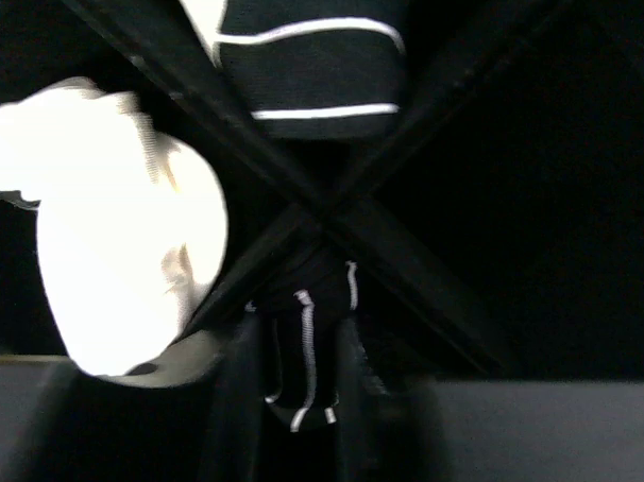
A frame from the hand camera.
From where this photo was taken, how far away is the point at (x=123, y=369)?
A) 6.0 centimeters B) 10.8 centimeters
B
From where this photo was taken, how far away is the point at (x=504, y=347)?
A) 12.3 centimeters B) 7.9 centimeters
A
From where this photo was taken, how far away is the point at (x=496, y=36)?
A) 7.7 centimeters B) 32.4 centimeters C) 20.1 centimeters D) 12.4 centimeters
A
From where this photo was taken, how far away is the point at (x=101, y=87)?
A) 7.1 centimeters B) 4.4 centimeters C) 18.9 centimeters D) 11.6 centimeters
D
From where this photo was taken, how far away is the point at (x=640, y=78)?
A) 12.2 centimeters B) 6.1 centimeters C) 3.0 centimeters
A
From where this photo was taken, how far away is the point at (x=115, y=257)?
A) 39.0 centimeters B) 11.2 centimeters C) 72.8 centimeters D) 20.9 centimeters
B
